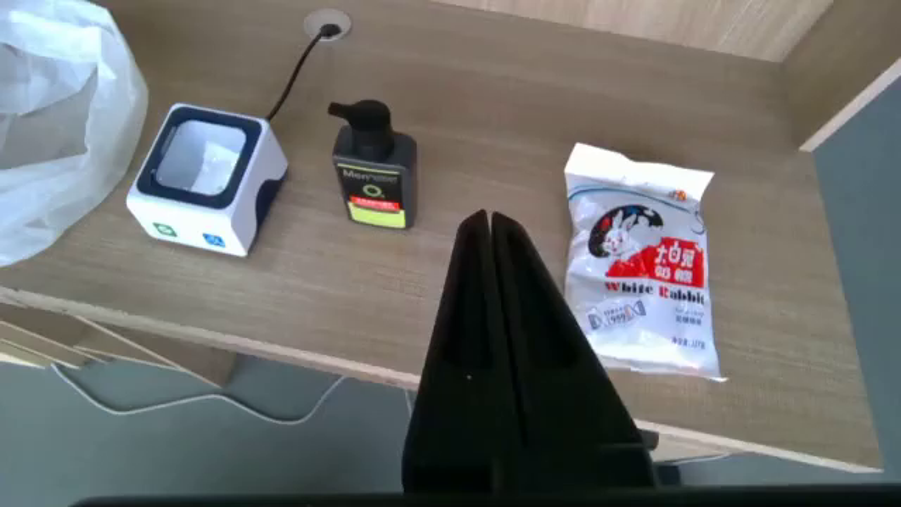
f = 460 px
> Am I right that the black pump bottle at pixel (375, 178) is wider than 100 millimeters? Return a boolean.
false
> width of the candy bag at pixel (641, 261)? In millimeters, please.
130 millimeters
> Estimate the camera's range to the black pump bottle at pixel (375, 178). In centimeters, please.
37.4 centimeters
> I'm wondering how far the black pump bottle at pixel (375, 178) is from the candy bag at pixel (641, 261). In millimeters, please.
245 millimeters
